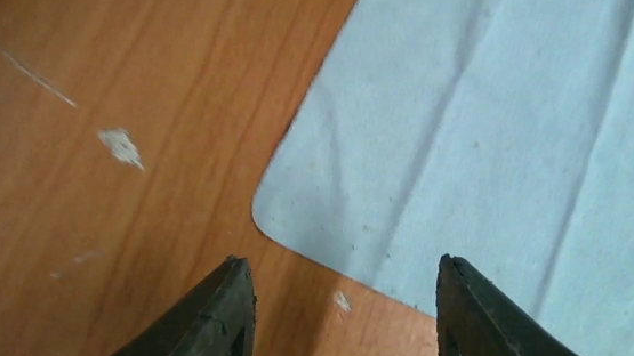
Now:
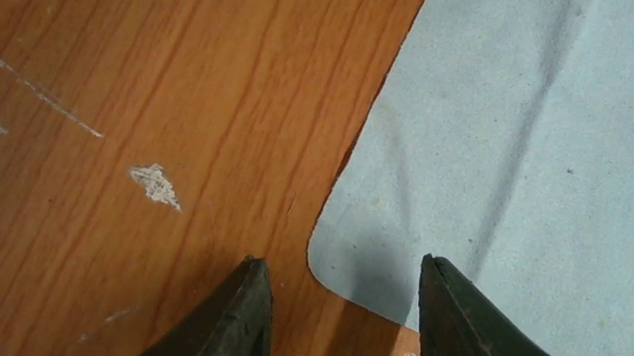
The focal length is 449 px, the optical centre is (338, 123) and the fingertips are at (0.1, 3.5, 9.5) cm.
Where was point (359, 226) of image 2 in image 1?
[296, 185]
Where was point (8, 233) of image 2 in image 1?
out of view
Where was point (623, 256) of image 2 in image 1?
[517, 215]
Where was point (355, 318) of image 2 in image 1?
[291, 262]
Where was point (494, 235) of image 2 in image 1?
[410, 195]
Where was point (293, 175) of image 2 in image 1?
[241, 141]
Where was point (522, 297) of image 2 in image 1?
[433, 247]
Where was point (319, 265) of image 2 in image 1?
[262, 217]
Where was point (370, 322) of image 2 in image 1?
[304, 265]
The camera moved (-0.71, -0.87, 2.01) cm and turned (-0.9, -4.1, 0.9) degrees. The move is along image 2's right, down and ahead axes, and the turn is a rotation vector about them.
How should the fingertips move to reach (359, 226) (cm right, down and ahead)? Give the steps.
In image 1: (296, 185)
Lens distortion: small
Corrected for the turn = (296, 185) rotated by (0.9, 4.1, -0.9) degrees = (329, 178)
Shift in y = 178 - 226 = -48 px
Pixels from centre = 178 - 123 = 55 px
Depth = (focal length × move down - pixels from centre × move ahead) / shift = (449 × (-0.87) - 55 × 2.01) / (-48) = (-390.63 - 110.55) / (-48) = -501.18 / (-48) = 10.4 cm
Right of the camera = (x - centre x) × depth / focal length = (359 - 338) × 10.4 / 449 = 0.5 cm
Down from the camera = (y - centre y) × depth / focal length = (226 - 123) × 10.4 / 449 = 2.4 cm
From the fingertips = (right, down, depth) - fingertips = (0.5, 2.4, 10.4) - (0.1, 3.5, 9.5) = (0.4, -1.1, 0.9) cm
Would closing now pinch that exact spot? maybe
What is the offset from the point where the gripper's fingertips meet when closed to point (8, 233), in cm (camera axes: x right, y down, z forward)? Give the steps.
In image 1: out of view, so can't triangulate
Depth ≈ 9.3 cm
Right of the camera = (x - centre x) × depth / focal length = (8 - 338) × 9.3 / 449 = -6.8 cm
Down from the camera = (y - centre y) × depth / focal length = (233 - 123) × 9.3 / 449 = 2.3 cm
From the fingertips = (right, down, depth) - fingertips = (-6.8, 2.3, 9.3) - (0.1, 3.5, 9.5) = (-6.9, -1.2, -0.2) cm
Would closing now pinch that exact spot? no
